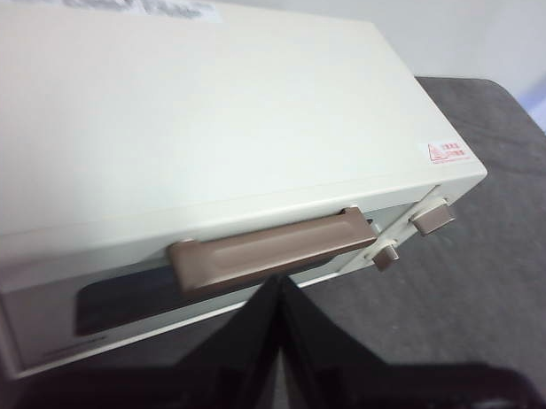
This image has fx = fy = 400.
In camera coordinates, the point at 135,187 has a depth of 20.8 centimetres.
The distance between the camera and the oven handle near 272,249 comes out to 23.1 centimetres.
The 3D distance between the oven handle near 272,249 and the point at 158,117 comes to 10.4 centimetres.
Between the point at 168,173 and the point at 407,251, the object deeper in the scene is the point at 407,251.
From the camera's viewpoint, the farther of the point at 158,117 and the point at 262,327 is the point at 158,117.
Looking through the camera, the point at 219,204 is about 22.1 centimetres away.
